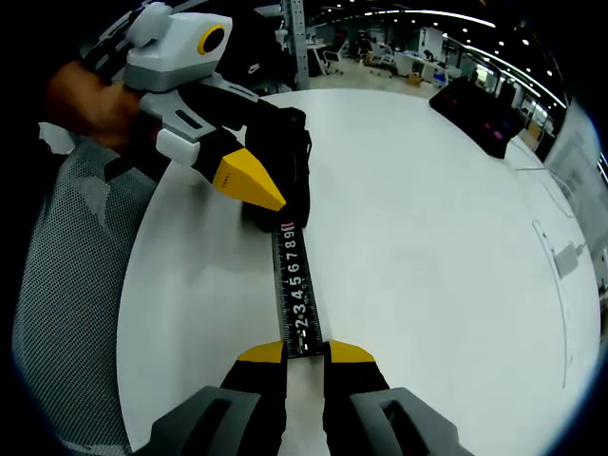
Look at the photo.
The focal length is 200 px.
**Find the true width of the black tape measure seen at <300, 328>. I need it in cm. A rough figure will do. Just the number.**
2

